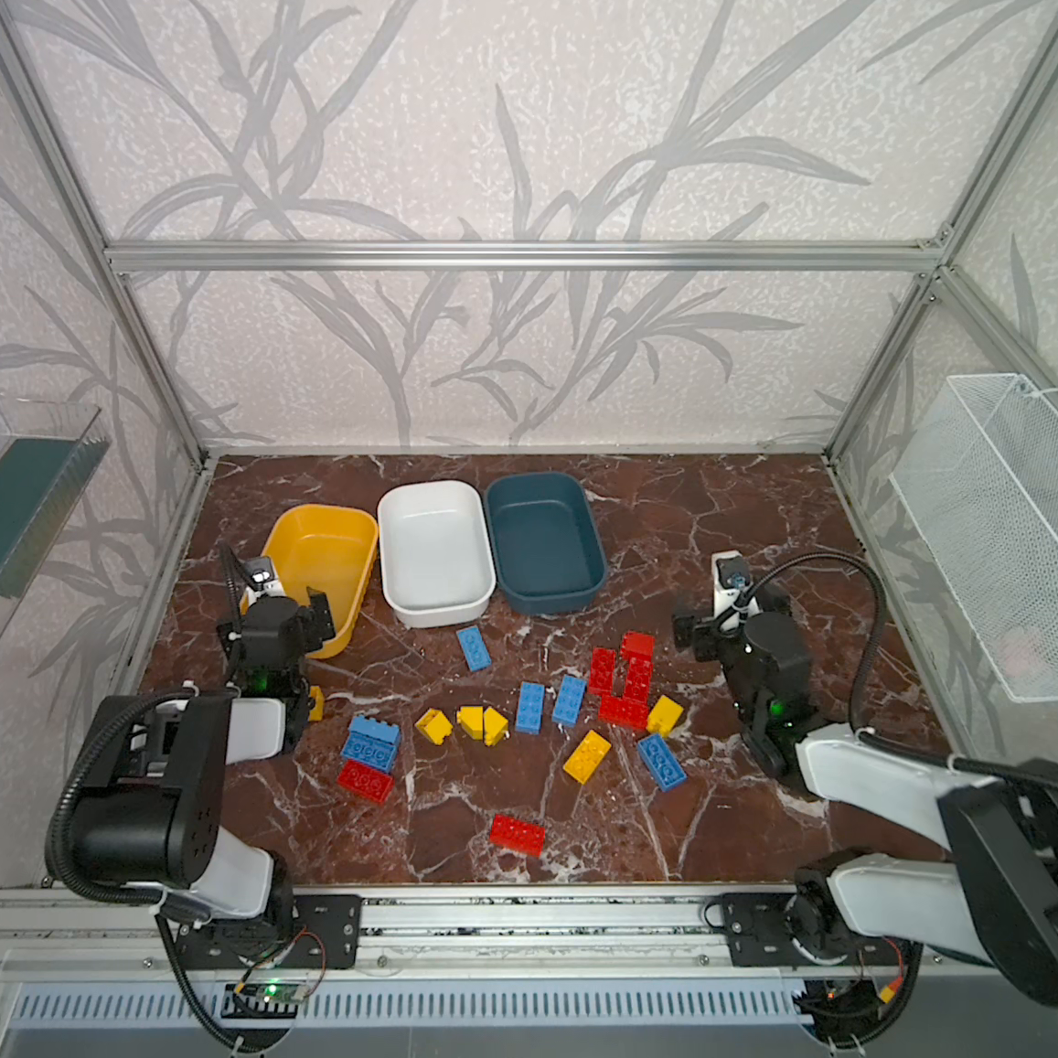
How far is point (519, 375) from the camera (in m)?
1.158
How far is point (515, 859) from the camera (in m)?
0.805
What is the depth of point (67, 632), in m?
0.914
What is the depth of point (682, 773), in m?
0.846
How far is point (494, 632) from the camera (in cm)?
99.7
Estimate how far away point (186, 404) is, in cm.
117.9
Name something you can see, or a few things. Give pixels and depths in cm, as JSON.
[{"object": "red lego", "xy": [370, 783], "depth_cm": 83.8}, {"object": "yellow long lego", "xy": [591, 750], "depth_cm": 87.0}, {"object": "red lego cluster", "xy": [629, 709], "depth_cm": 90.2}, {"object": "red lego", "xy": [506, 832], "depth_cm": 80.5}, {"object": "white plastic bin", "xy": [438, 566], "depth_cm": 106.9}, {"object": "yellow sloped lego", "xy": [433, 721], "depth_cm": 88.6}]
